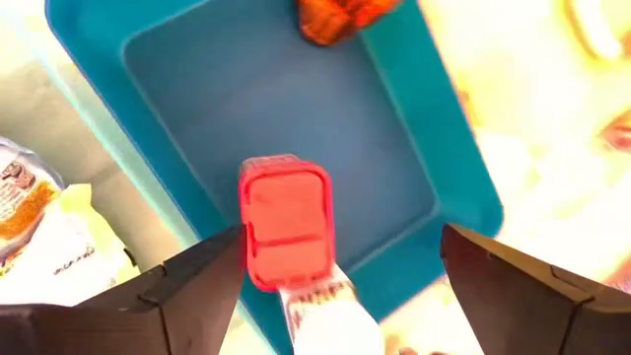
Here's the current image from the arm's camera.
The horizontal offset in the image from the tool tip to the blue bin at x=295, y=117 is 2.8 centimetres left.
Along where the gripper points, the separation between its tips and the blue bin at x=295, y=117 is 15.3 centimetres.
